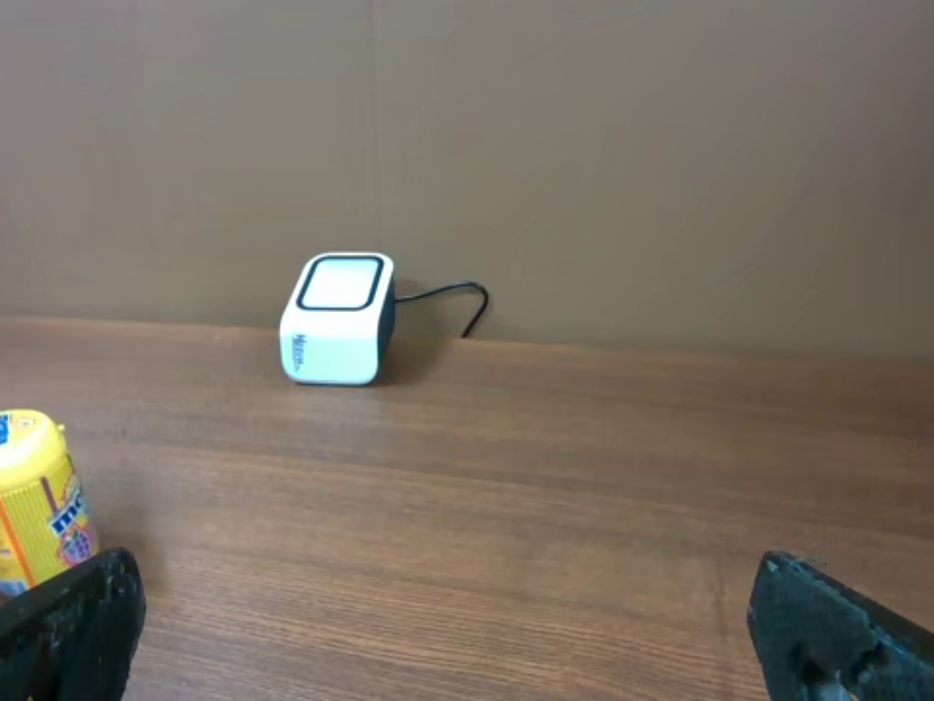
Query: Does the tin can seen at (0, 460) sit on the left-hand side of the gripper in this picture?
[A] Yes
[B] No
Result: A
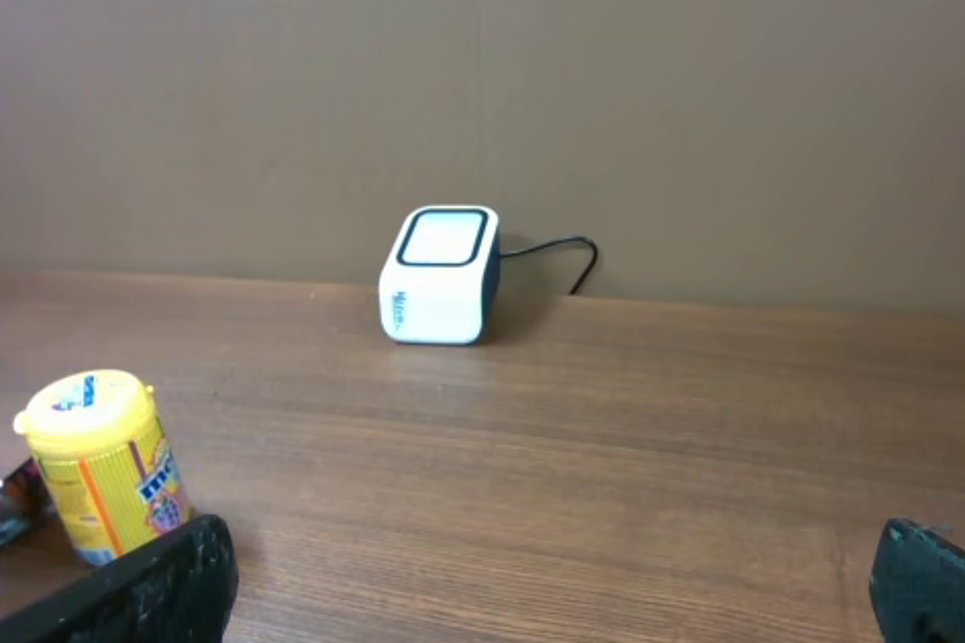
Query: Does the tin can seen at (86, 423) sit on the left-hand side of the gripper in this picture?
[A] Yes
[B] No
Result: A
